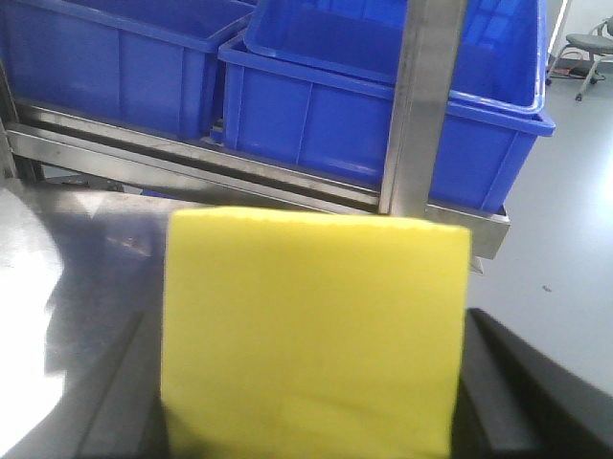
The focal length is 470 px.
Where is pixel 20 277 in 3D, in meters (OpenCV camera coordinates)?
(-0.317, 0.072, 0.528)

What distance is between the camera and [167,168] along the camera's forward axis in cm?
70.0

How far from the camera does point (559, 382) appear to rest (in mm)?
80

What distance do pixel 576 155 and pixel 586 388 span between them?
120.51 inches

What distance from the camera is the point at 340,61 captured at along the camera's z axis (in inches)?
35.14

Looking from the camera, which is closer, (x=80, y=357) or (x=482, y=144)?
(x=80, y=357)

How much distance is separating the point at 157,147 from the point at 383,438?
2.255 ft

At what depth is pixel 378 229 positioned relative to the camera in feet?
0.265

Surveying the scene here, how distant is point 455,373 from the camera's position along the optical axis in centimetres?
8.7

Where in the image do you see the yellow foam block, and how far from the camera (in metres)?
(311, 324), 0.084 metres

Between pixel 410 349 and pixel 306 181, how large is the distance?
24.88 inches

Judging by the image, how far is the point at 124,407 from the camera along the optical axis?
0.081m

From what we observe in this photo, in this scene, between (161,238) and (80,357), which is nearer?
(80,357)

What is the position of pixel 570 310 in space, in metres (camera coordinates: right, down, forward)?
(0.891, 0.332, 1.621)

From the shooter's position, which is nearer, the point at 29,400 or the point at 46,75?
the point at 29,400

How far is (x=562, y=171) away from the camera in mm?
2538

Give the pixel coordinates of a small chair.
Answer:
(583, 42)

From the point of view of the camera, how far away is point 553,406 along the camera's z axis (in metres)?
0.073

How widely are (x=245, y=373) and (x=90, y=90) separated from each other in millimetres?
770
